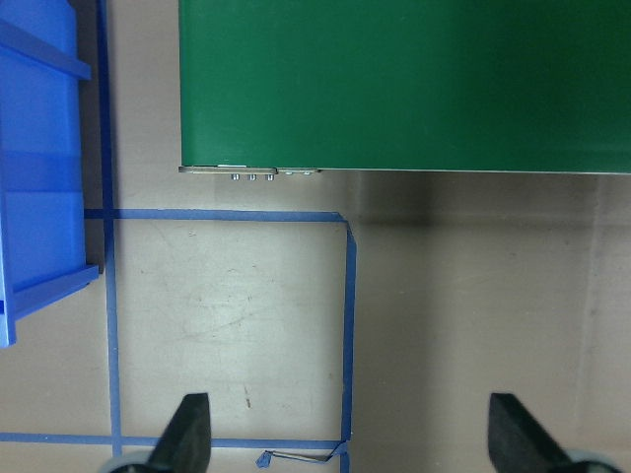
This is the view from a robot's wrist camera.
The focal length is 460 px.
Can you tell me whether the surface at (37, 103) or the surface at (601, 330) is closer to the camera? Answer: surface at (37, 103)
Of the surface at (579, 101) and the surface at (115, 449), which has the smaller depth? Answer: surface at (579, 101)
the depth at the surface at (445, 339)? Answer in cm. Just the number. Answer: 46.3
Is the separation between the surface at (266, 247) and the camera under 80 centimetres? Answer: Yes
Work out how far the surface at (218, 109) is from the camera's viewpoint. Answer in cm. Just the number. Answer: 36.7
